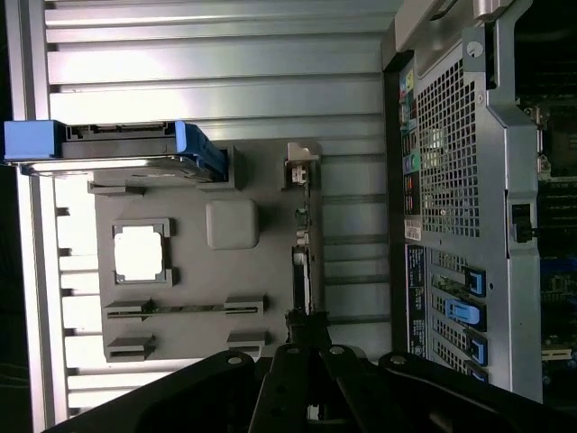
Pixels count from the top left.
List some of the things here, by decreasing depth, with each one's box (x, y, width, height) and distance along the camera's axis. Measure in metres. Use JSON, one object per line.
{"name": "gray plastic board", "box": [96, 142, 207, 217], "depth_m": 0.342}
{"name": "silver square processor chip", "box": [114, 226, 49, 56], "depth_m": 0.325}

